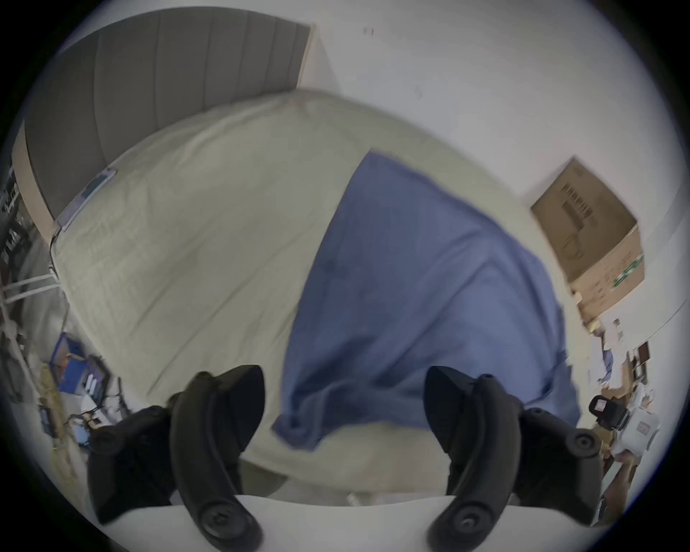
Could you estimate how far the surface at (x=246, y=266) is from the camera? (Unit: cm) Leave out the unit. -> 17.7
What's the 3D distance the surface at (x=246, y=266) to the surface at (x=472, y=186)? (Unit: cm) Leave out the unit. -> 70.8
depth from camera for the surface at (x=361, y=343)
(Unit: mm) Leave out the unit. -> 177
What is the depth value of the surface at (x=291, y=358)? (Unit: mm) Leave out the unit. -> 149
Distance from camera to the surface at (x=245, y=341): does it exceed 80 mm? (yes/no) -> Yes.
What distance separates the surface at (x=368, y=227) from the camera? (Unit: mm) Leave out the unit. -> 257
